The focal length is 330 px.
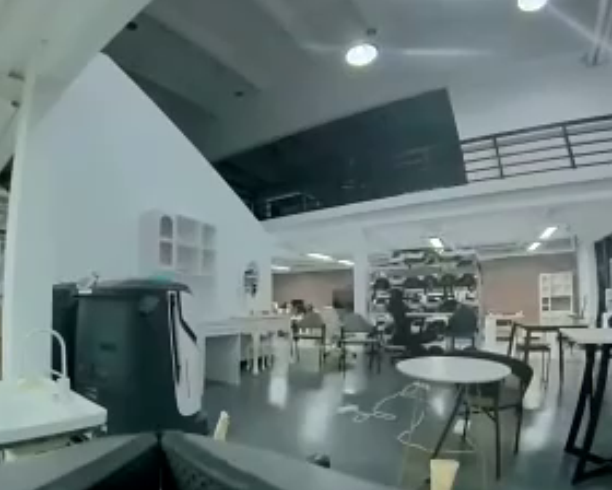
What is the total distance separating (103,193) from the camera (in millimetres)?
2676

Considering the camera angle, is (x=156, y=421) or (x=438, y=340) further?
(x=438, y=340)

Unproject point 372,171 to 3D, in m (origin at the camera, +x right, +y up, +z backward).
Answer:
(1.434, 1.526, -7.351)

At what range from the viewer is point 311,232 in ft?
23.672

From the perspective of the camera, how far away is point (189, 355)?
5.974 feet

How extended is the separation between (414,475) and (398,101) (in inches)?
265.58

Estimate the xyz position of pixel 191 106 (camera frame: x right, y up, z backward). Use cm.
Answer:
(-259.5, 349.8, -754.0)

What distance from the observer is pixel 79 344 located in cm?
153.7

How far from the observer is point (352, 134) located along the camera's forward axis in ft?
26.009

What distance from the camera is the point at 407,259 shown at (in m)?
6.451

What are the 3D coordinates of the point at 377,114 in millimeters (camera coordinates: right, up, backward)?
(1622, 2754, -7345)

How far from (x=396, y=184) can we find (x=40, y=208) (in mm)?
6638

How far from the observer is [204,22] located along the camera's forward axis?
552.2 cm

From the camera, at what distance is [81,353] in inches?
59.30

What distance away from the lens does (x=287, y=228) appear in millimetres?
7306

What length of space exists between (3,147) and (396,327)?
18.855 feet

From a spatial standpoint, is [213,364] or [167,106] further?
[167,106]

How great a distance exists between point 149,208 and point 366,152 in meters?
5.470

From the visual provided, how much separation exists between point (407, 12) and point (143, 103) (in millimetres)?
5243

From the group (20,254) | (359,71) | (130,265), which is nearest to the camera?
(20,254)

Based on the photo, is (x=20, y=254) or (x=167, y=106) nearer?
(x=20, y=254)

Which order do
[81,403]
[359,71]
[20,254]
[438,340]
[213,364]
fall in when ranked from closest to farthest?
1. [81,403]
2. [20,254]
3. [213,364]
4. [438,340]
5. [359,71]

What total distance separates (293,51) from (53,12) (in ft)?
20.597
